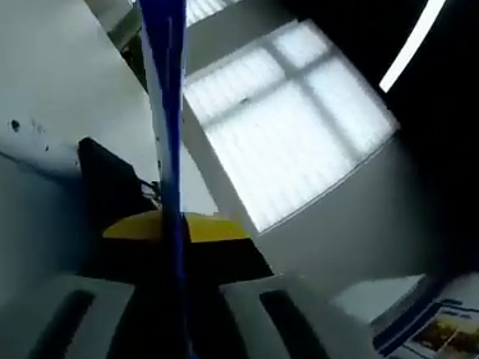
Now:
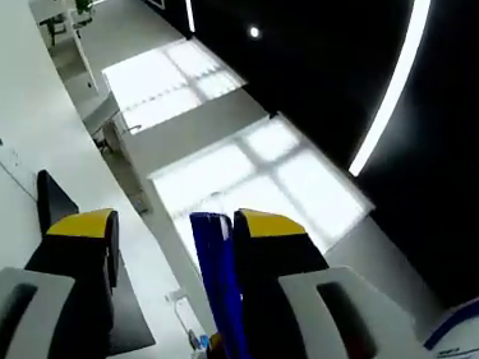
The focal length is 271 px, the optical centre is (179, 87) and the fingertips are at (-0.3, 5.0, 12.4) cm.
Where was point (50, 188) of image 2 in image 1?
[100, 159]
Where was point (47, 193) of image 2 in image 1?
[96, 167]
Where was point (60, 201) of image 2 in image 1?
[116, 175]
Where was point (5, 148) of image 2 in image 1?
[25, 129]
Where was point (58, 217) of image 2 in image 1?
[114, 210]
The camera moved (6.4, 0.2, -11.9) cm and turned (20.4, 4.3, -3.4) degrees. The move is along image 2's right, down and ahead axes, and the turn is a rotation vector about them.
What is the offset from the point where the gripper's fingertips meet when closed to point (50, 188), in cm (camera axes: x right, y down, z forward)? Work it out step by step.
Same point in image 1: (100, 159)
Lens distortion: too large to triangulate
Depth ≈ 30.3 cm
Right of the camera ≈ -16.6 cm
Down from the camera ≈ 13.0 cm
Offset = (right, down, depth) - fingertips = (-16.6, 13.0, 30.3) - (-0.3, 5.0, 12.4) = (-16.3, 8.0, 17.9) cm
Between the fingers? no
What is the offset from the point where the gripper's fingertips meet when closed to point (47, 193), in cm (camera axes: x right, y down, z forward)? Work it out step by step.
Same point in image 1: (96, 167)
Lens distortion: too large to triangulate
Depth ≈ 28.6 cm
Right of the camera ≈ -16.2 cm
Down from the camera ≈ 13.0 cm
Offset = (right, down, depth) - fingertips = (-16.2, 13.0, 28.6) - (-0.3, 5.0, 12.4) = (-15.9, 8.0, 16.2) cm
Between the fingers? no
